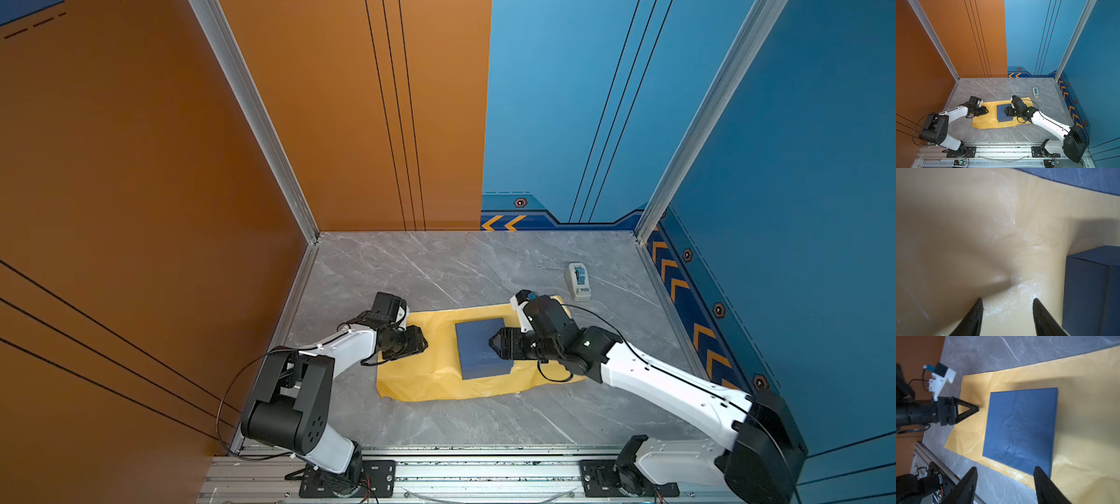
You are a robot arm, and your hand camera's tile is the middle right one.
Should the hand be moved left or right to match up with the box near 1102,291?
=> It's right for the box near 1102,291.
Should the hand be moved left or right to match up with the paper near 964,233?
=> It's left for the paper near 964,233.
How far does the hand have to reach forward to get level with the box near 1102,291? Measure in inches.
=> 0.6 in.
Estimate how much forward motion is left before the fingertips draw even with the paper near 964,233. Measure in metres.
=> 0.016 m ahead.
